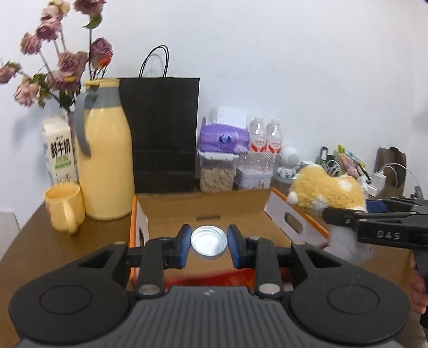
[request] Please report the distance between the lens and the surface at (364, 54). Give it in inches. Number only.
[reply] 27.6
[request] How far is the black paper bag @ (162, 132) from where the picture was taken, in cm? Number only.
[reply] 54.0
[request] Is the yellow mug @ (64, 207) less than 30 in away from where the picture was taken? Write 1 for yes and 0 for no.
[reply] 1
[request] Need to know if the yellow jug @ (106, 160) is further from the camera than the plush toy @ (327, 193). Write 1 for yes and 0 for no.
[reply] 1
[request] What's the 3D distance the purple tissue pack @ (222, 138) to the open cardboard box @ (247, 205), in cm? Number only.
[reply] 19.2
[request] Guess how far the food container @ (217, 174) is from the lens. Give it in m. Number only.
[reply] 0.594
